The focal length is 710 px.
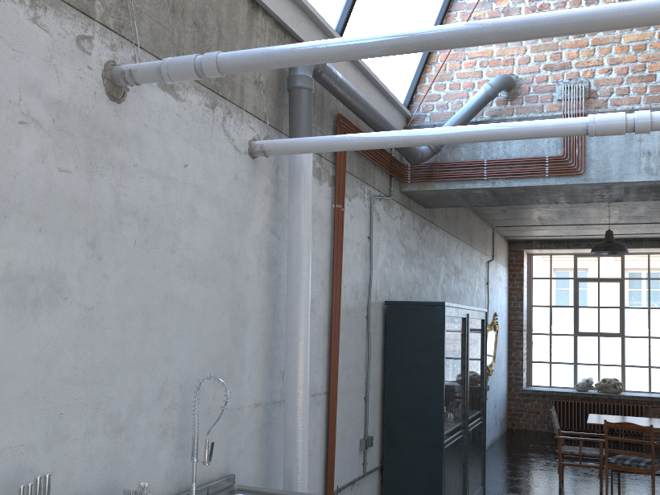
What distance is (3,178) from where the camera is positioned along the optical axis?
8.29 feet

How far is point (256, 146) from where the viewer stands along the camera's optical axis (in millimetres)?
4233

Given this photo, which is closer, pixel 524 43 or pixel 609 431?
pixel 524 43

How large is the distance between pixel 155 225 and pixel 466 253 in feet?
25.4

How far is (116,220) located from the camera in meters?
3.09

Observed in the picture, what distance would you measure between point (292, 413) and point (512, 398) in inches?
447

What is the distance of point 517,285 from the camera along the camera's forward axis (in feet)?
48.7

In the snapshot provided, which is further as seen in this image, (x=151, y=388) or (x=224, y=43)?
(x=224, y=43)

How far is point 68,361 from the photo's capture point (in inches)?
110

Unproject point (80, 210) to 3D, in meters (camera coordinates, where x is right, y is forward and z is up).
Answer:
(-1.01, 2.88, 0.15)

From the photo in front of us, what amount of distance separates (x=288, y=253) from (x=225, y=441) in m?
1.17

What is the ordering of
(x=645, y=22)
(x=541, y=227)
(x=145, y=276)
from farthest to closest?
(x=541, y=227)
(x=145, y=276)
(x=645, y=22)

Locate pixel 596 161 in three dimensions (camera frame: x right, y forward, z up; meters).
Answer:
(2.45, 6.57, 0.79)

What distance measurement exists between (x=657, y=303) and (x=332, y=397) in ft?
37.3

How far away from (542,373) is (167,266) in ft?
43.2

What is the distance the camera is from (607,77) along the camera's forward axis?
264 inches

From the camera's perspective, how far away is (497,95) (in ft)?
22.3

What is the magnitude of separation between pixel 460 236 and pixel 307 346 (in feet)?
20.5

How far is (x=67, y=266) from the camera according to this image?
2810 mm

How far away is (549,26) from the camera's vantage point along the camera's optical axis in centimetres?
240

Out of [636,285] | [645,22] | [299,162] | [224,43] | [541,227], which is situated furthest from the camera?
[636,285]

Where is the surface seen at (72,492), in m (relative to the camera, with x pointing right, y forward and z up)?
(-1.02, 2.81, -0.97)

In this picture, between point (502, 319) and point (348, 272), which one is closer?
point (348, 272)
